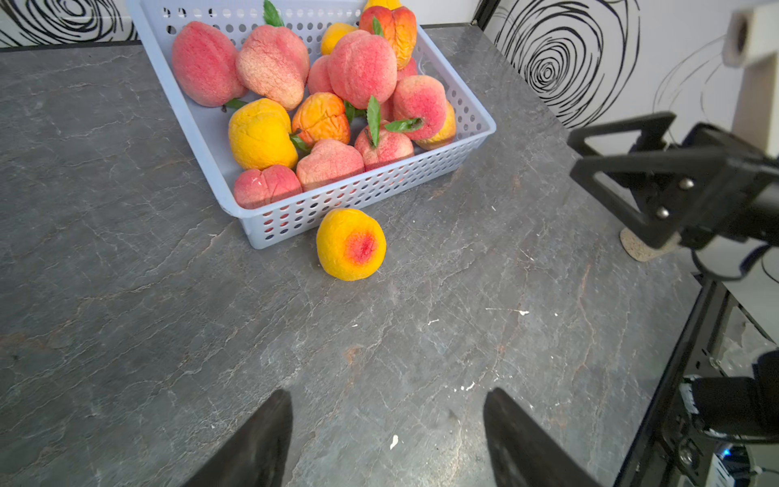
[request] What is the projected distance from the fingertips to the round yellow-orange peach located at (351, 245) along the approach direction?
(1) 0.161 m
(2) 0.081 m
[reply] 1
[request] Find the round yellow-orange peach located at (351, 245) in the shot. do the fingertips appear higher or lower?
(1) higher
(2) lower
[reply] 2
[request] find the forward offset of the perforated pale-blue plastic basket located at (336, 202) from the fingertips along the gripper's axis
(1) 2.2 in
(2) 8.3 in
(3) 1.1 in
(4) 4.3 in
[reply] 2
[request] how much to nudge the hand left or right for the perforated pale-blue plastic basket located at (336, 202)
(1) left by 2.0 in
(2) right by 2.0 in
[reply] 1
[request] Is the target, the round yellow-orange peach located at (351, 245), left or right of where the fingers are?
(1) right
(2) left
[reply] 2
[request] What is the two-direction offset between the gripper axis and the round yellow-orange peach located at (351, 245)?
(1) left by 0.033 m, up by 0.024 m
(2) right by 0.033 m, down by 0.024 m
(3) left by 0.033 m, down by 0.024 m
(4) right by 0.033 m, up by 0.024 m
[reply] 3
